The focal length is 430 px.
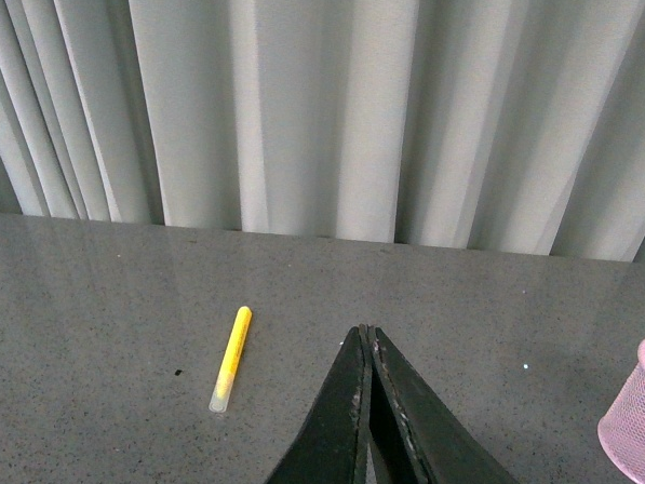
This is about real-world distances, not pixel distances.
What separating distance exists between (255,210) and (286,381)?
0.31 m

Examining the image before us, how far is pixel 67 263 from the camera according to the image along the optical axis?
574 millimetres

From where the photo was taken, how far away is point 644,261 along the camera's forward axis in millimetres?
658

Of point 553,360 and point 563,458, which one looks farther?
point 553,360

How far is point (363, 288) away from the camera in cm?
55.5

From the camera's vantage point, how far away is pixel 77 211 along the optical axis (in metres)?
0.69

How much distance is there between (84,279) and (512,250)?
2.007ft

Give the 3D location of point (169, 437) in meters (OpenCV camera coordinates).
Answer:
(-0.130, 0.165, 0.357)

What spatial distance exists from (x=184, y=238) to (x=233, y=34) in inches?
11.46

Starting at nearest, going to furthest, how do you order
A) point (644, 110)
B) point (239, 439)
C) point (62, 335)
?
point (239, 439), point (62, 335), point (644, 110)

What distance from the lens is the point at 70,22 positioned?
508 mm

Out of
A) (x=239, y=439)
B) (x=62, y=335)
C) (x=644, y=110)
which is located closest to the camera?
(x=239, y=439)

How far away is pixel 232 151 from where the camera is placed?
25.56 inches

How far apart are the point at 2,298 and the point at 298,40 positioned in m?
0.47

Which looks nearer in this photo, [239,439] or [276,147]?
[239,439]

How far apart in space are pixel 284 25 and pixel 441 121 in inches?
9.20

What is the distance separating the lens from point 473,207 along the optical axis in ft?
2.07

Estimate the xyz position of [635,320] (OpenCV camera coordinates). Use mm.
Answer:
(389, 97, 530)

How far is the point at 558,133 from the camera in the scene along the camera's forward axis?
56.1cm

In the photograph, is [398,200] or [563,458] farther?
[398,200]

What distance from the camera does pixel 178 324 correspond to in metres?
0.48

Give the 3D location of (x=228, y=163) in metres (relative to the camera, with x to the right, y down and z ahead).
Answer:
(-0.143, -0.119, 0.660)

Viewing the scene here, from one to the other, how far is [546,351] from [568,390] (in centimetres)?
5.5
